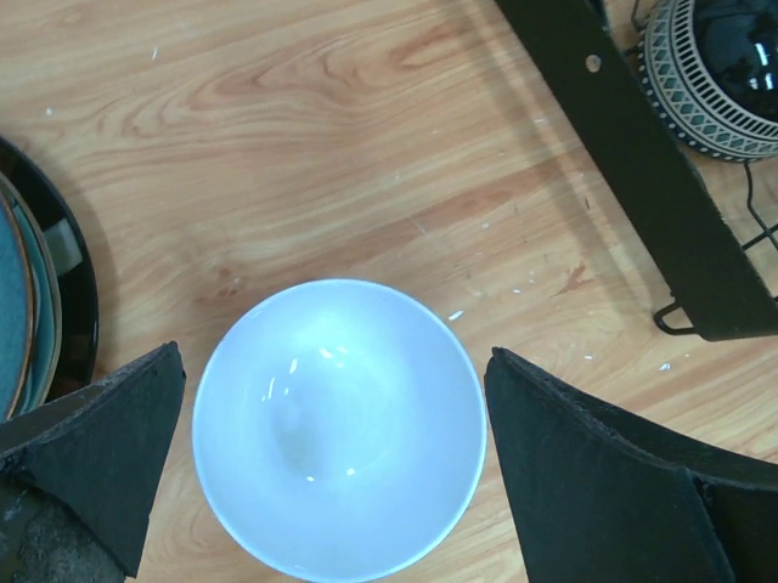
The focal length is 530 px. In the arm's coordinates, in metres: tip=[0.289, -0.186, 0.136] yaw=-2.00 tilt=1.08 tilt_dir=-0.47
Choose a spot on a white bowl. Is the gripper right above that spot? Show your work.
White bowl: at (342, 418)
Spot straight below the gripper: (313, 374)
Gap right in the picture: about 0.015 m
Gap up in the picture: about -0.022 m
Picture right, in the arm's axes = (cos(yaw), sin(yaw)) = (cos(-2.00), sin(-2.00)) = (-0.416, -0.909)
Picture up, in the arm's axes = (-sin(yaw), cos(yaw)) = (0.909, -0.416)
Move = gap right * picture right + gap up * picture up = 0.015 * (-0.416, -0.909) + (-0.022) * (0.909, -0.416) = (-0.026, -0.004) m
Goal = tip + move = (0.289, -0.186) + (-0.026, -0.004) = (0.263, -0.190) m
Length of the move = sqrt((-0.026)^2 + (-0.004)^2) = 0.026 m
Lined up (within 0.02 m)? 0.026 >= 0.02, so no
